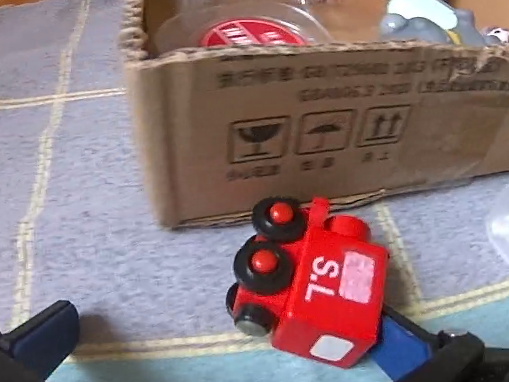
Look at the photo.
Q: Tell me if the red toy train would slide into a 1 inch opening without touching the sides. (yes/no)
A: no
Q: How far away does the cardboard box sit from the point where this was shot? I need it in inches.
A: 5.8 inches
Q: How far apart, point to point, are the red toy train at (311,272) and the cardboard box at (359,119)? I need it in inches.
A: 2.2 inches
